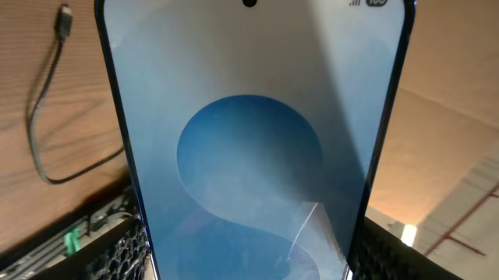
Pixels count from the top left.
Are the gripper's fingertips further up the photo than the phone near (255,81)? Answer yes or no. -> no
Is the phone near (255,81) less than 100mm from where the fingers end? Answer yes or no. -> yes
